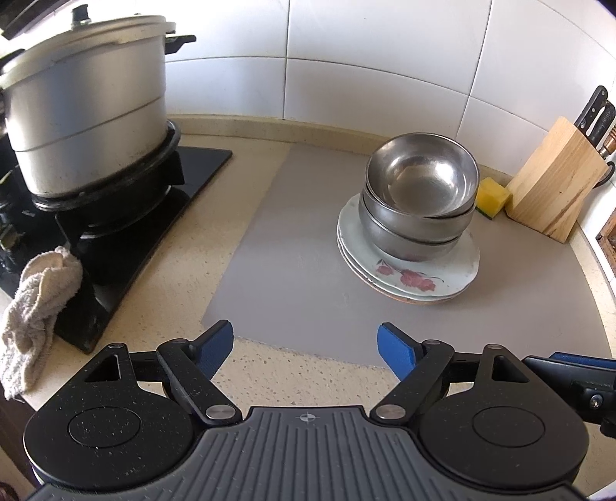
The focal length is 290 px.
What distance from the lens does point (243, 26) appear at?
0.318m

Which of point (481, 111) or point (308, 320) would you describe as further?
point (481, 111)

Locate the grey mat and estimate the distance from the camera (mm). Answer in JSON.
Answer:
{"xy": [293, 270], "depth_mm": 254}

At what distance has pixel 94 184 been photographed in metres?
0.186

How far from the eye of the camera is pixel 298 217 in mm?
307

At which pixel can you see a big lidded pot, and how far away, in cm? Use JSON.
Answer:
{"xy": [85, 108], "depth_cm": 14.2}

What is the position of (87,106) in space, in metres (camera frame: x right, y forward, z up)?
(-0.166, 0.143, 0.115)

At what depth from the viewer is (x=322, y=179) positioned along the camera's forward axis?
0.365 metres

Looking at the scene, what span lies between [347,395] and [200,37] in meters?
0.515

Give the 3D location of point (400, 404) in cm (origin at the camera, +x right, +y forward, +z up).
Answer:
(2.3, 6.2, -3.6)

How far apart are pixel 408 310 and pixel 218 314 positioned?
0.161 meters

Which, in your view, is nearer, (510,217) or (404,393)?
(404,393)

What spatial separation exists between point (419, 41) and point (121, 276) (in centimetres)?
48.4

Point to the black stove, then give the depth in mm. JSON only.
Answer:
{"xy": [146, 200], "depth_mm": 268}

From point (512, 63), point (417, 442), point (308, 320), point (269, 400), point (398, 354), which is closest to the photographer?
point (417, 442)

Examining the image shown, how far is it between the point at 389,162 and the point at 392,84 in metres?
0.208

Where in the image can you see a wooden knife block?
(558,185)

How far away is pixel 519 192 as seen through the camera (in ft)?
1.202

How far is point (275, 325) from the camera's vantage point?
21.7 centimetres

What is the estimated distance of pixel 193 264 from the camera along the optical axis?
0.820ft

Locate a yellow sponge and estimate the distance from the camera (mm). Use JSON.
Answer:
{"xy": [493, 197], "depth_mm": 364}

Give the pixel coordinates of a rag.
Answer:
(35, 312)

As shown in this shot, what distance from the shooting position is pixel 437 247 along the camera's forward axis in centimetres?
24.1
